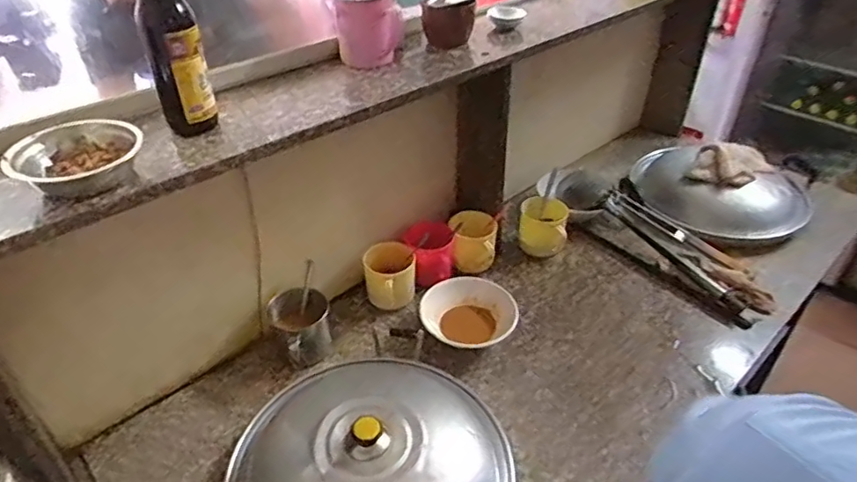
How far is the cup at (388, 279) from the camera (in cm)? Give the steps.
Endpoints: (389, 240), (389, 310)
Actual size ~ 13.0 cm
Size in pixels = 310 - 240 = 70 px
Focal length ~ 570 px
Depth = focal length * actual size / size in pixels = 570 * 13.0 / 70 = 105.9 cm
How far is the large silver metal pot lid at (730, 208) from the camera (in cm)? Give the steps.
Endpoints: (630, 170), (808, 222)
Actual size ~ 42.8 cm
Size in pixels = sqrt((808 - 630)**2 + (222 - 170)**2) = 185 px
Depth = focal length * actual size / size in pixels = 570 * 42.8 / 185 = 131.9 cm
